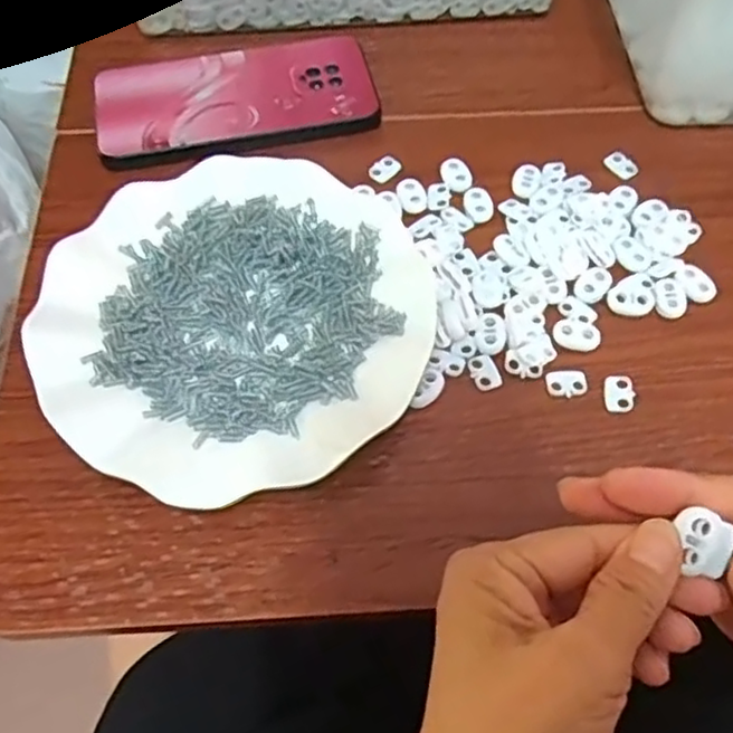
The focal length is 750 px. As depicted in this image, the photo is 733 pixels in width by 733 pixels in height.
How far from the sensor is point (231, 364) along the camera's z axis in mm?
357

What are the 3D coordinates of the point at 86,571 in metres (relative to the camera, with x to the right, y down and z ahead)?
(-0.119, 0.087, 0.317)

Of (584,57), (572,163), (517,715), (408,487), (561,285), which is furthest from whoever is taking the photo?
(584,57)

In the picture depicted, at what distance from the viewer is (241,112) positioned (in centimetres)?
44.0

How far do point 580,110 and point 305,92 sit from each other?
0.542 ft

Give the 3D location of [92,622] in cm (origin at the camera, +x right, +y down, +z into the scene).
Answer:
(-11.1, 10.4, 30.4)

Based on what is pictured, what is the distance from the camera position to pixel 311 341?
1.187ft

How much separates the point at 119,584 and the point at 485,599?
164 mm

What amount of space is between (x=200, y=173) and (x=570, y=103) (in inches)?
8.88

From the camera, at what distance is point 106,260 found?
0.377m

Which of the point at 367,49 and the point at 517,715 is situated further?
the point at 367,49

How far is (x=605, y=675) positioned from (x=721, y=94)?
0.369 m

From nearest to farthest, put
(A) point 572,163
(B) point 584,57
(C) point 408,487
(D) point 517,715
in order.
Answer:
1. (D) point 517,715
2. (C) point 408,487
3. (A) point 572,163
4. (B) point 584,57

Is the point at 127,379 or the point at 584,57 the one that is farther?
the point at 584,57

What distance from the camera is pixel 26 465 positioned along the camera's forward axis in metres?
0.335

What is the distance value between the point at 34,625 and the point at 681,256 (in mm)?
352

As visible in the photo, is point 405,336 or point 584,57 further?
point 584,57

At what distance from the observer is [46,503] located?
328 mm

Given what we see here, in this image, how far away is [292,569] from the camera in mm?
317

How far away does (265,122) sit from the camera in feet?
1.429

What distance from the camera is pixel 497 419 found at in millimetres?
351

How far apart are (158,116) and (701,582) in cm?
37.2

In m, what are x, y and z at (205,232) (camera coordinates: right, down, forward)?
(-0.084, -0.069, 0.389)
